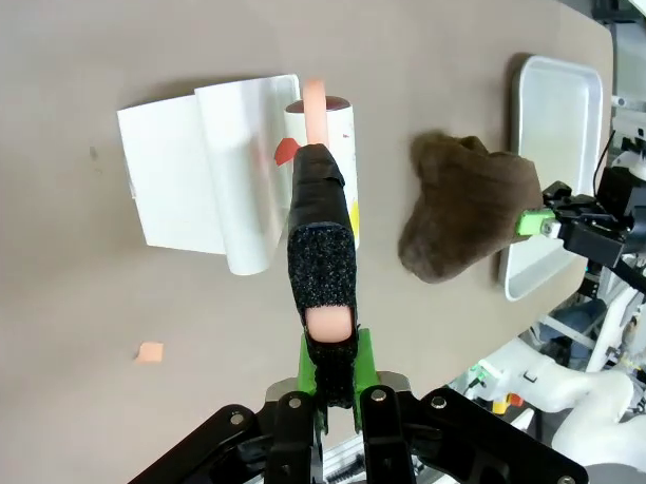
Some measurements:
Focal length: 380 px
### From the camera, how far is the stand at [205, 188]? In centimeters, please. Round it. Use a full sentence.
In camera coordinates, the stand at [205, 188] has a depth of 22 centimeters.

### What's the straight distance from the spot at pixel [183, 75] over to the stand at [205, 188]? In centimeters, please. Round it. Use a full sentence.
The spot at pixel [183, 75] and the stand at [205, 188] are 9 centimeters apart.

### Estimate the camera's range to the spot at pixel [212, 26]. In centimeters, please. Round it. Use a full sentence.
The camera sees the spot at pixel [212, 26] at a depth of 24 centimeters.

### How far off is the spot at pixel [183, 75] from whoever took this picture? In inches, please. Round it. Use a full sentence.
Looking through the camera, the spot at pixel [183, 75] is about 9 inches away.

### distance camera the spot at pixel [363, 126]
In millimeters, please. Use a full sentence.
Seen from the camera, the spot at pixel [363, 126] lies at a depth of 330 millimeters.

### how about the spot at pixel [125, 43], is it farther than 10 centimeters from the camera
yes

